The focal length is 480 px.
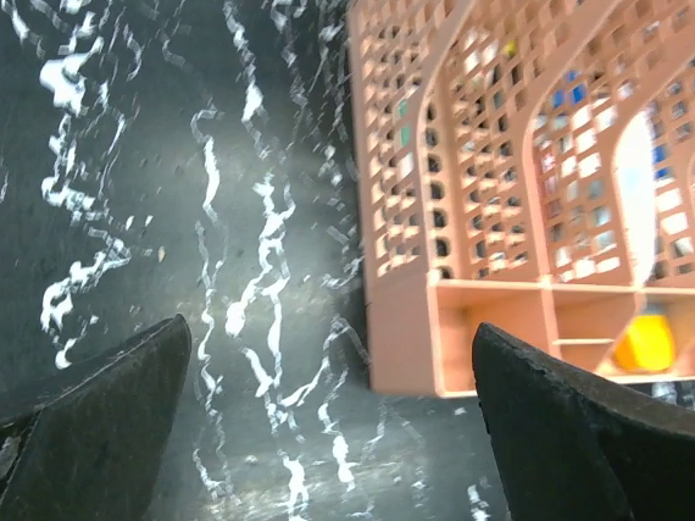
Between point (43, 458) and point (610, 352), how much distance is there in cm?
36.0

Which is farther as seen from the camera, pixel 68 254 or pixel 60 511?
pixel 68 254

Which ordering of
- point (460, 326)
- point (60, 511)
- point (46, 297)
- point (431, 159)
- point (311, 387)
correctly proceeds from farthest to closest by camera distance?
1. point (431, 159)
2. point (460, 326)
3. point (311, 387)
4. point (46, 297)
5. point (60, 511)

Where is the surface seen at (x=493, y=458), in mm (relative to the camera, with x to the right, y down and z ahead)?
(108, 147, 354)

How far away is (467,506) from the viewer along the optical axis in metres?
0.337

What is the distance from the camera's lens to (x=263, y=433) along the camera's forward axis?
0.300 m

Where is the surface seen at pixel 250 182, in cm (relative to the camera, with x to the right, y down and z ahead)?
(-6.9, -5.5, 33.8)

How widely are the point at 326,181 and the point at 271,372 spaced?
14.6 cm

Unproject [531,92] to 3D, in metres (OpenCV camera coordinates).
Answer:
(0.120, -0.110, 0.316)

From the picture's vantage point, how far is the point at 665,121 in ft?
1.312

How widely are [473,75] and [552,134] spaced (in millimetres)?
89

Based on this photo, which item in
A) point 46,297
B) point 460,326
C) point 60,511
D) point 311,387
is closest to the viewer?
point 60,511

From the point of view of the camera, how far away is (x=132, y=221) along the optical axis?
303 mm

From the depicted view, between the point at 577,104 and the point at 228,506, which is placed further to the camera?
the point at 577,104

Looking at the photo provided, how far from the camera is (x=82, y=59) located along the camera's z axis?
0.316 m

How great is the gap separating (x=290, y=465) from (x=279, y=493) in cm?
1.8

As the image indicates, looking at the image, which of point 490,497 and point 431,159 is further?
point 431,159

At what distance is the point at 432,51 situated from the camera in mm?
279

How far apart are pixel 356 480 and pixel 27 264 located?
24.6 cm

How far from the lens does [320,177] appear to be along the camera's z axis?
1.177ft

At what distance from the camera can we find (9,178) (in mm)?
283

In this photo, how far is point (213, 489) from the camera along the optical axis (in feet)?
0.926

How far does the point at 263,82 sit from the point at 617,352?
1.119 feet
